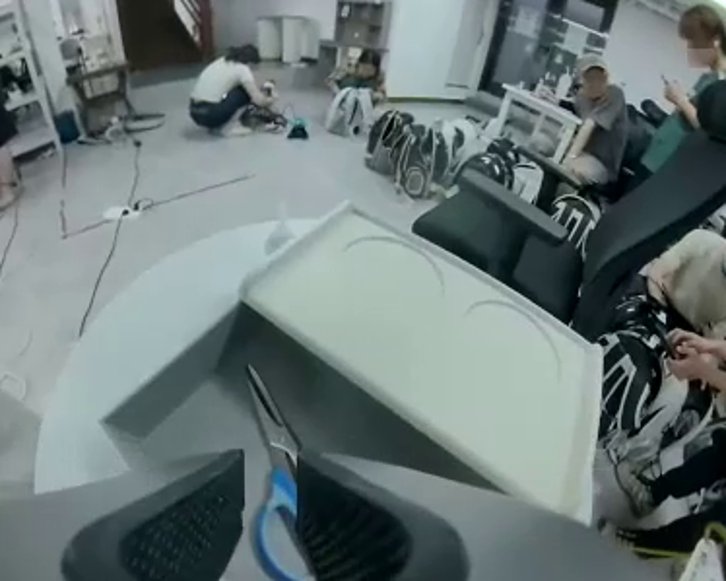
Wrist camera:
[request] What's the length of the vector from the spot at (53, 234) to the cream box at (429, 356)?
[reply] 186.7 centimeters.
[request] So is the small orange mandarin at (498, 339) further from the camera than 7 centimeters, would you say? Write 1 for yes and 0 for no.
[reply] Not in view.
